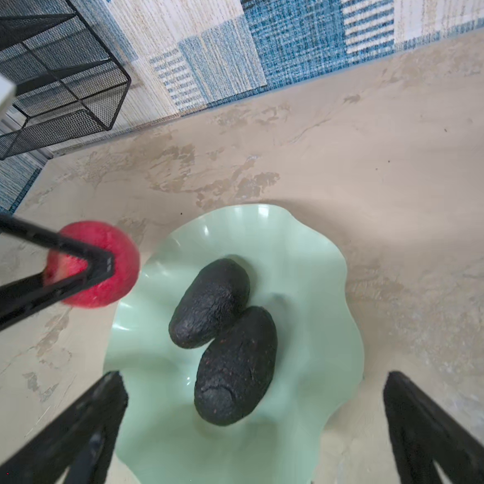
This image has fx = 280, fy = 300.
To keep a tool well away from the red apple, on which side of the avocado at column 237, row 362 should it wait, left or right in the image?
right

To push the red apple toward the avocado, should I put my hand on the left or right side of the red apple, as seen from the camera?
left

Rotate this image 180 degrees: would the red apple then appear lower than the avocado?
yes

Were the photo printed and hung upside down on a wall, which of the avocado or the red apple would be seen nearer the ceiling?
the avocado

